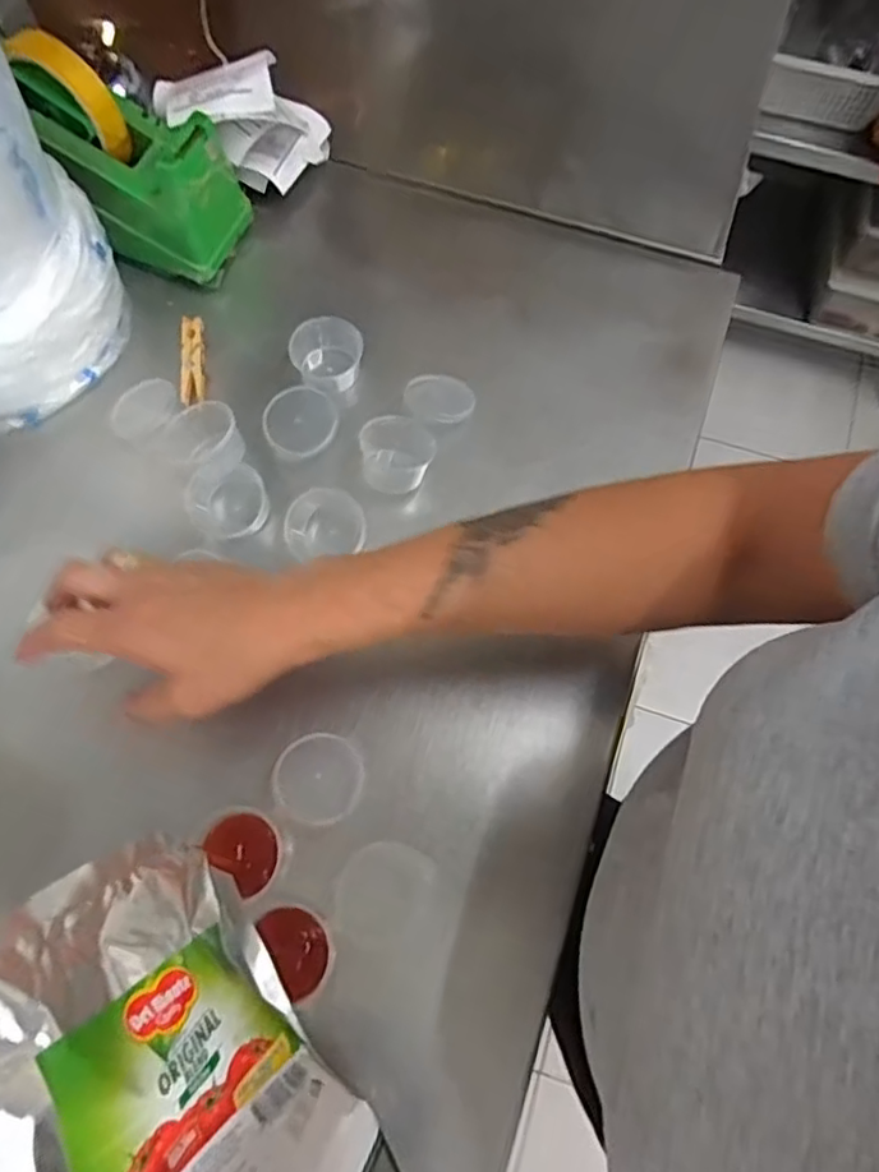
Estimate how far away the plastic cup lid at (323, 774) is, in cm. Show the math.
Endpoints: (270, 778), (364, 778)
Actual span ≈ 5.3 cm
Span in pixels = 364 - 270 = 94 px
Focal length ≈ 720 px
Distance from the camera = focal length × actual span / span in pixels = 720 × 5.3 / 94 = 40.6 cm
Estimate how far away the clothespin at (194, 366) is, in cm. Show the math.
Endpoints: (193, 316), (192, 405)
Actual span ≈ 6.4 cm
Span in pixels = √((193 - 192)² + (405 - 316)²) = 89 px
Distance from the camera = focal length × actual span / span in pixels = 720 × 6.4 / 89 = 51.8 cm
